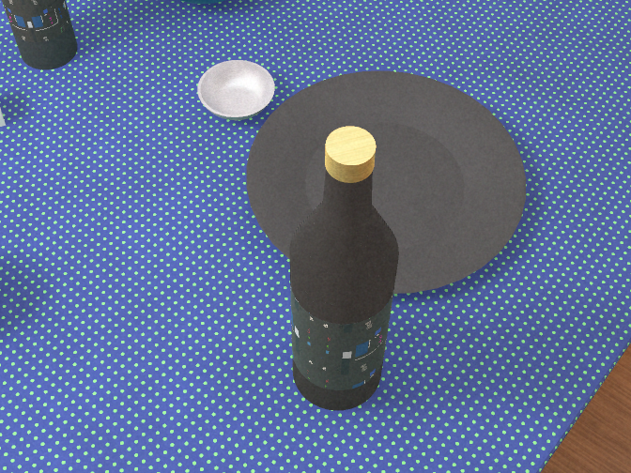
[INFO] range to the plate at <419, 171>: 93.0cm.
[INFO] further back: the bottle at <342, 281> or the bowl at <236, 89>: The bowl.
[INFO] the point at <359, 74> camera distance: 98.0cm.
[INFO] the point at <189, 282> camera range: 86.2cm.
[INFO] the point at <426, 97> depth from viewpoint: 97.0cm.
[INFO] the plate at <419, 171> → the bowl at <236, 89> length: 21.1cm.
